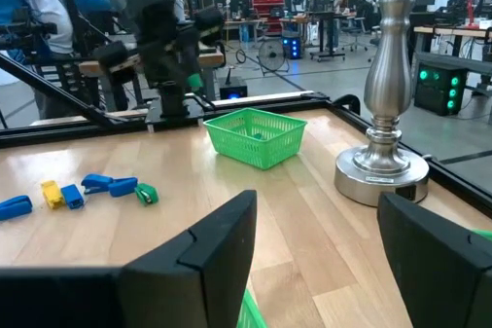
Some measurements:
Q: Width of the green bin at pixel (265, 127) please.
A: Approximately 162 millimeters.
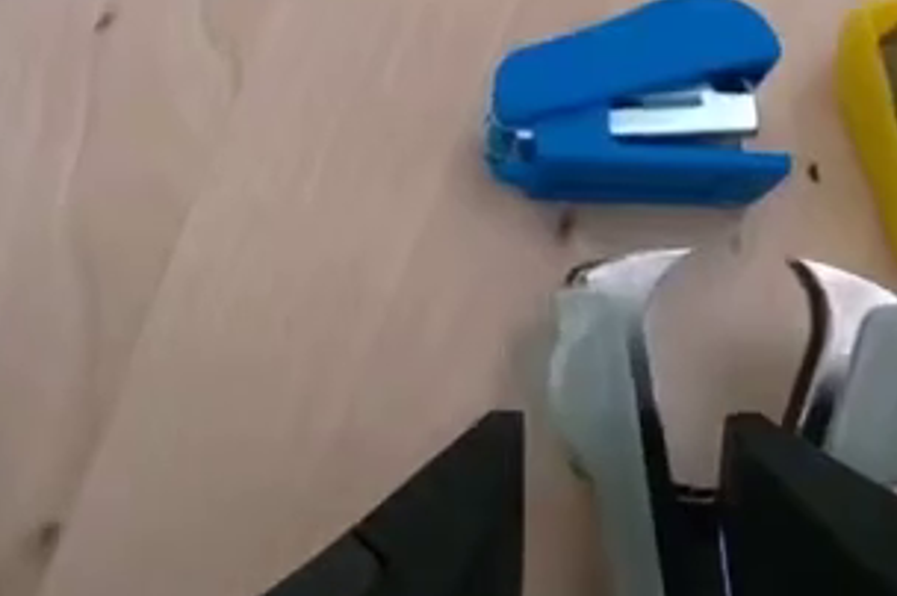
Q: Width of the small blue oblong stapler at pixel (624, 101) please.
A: Approximately 34 millimeters.
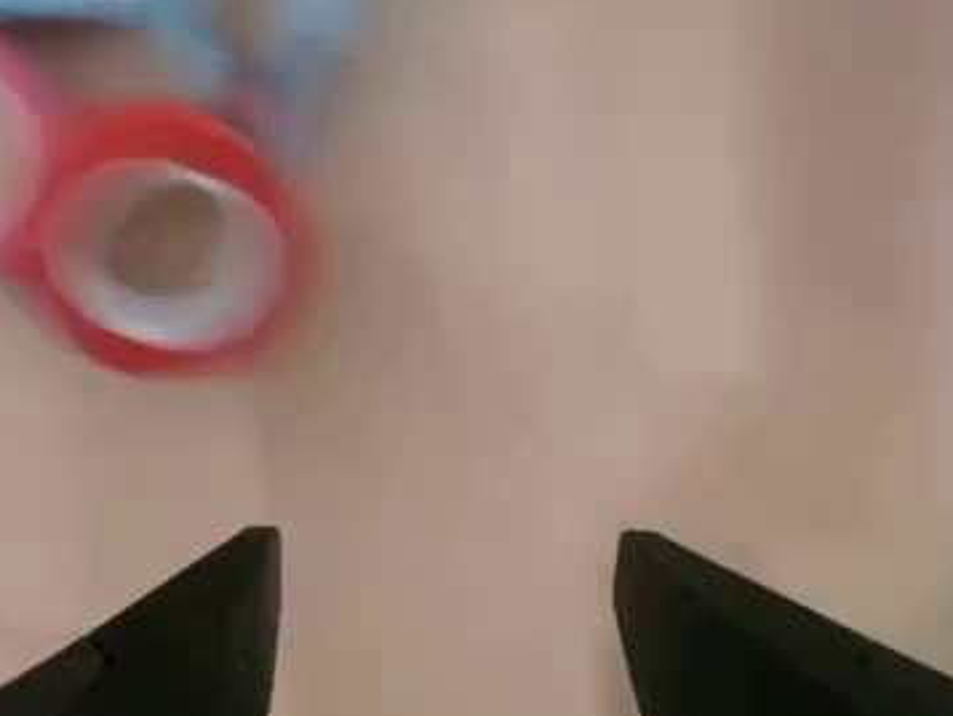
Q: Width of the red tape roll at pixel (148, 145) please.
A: Approximately 61 millimeters.
